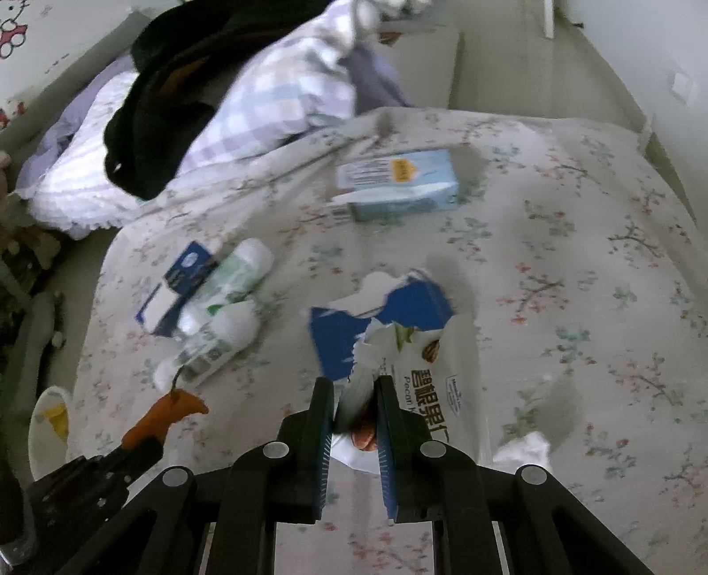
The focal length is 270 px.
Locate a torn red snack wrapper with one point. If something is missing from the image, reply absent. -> absent
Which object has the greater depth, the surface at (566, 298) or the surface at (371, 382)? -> The surface at (566, 298).
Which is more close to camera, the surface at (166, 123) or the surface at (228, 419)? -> The surface at (228, 419).
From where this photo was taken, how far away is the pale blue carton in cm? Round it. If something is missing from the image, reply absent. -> 23 cm.
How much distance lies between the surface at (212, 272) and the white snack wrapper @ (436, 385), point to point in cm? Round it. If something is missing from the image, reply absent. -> 21 cm.
